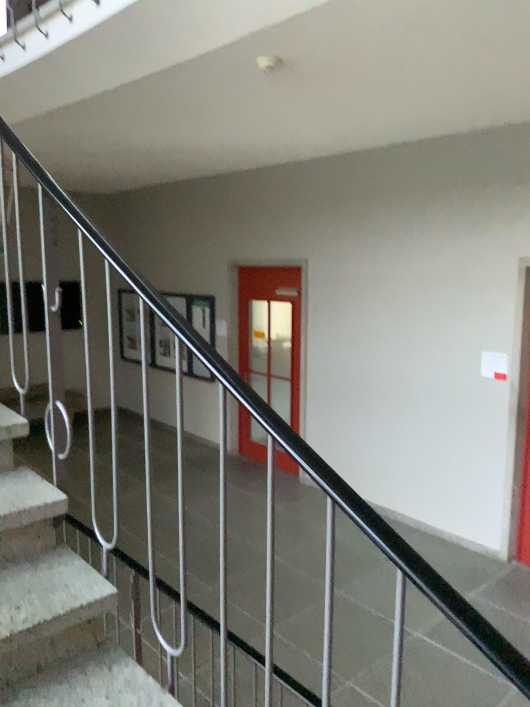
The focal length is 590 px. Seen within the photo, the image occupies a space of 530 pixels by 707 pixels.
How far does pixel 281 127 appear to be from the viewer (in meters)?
4.39

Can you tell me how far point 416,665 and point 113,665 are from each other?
2641 millimetres

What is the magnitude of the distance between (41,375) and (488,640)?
1587 millimetres

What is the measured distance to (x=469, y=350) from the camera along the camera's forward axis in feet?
15.9

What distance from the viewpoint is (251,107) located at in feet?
12.5

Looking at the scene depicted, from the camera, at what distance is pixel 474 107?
3.86m

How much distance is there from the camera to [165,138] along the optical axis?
15.4 ft

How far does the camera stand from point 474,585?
15.4ft

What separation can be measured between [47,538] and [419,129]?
408 centimetres

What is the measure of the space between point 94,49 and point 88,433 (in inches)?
93.1

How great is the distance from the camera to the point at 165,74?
3.17 metres

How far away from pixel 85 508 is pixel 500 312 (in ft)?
12.4

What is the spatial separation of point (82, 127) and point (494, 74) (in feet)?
9.20

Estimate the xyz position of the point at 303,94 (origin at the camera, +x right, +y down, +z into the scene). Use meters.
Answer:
(0.24, -1.50, 3.51)

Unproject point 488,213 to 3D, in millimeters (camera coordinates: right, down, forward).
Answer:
(1773, -1049, 4652)

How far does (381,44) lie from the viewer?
2.76 m

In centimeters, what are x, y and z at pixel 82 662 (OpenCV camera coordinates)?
(-46, 80, 150)

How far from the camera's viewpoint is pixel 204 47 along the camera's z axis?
280 centimetres
